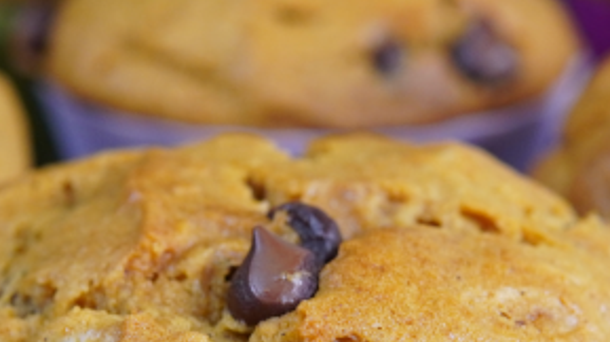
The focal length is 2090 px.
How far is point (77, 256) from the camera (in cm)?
20.5
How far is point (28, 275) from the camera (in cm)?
20.7
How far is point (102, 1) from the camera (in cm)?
29.6
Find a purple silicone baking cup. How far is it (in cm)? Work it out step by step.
Location: (475, 129)
Edges: (49, 125), (564, 117)
Size in the image = sqrt((564 - 49)**2 + (125 - 117)**2) = 515 px
Real size ~ 7.1 cm
Depth = focal length * real size / size in the image = 2090 * 7.1 / 515 = 28.8 cm
